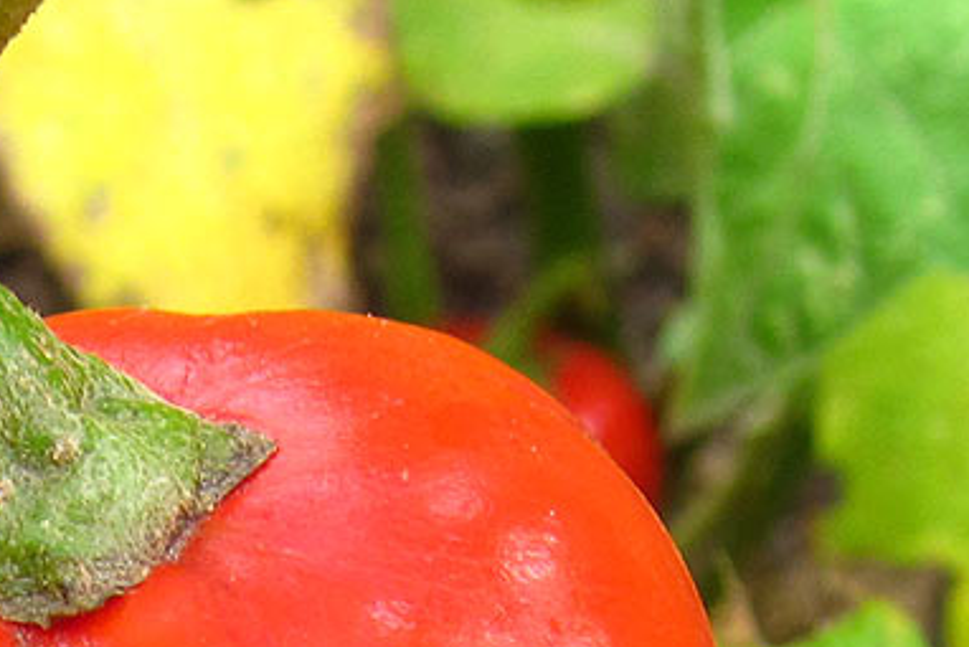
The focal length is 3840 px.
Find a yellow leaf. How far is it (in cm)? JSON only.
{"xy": [191, 125], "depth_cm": 35.0}
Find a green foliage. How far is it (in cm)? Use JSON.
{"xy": [873, 72], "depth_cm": 31.6}
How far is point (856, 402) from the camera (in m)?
0.322
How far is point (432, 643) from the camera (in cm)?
15.1
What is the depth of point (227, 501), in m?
0.159
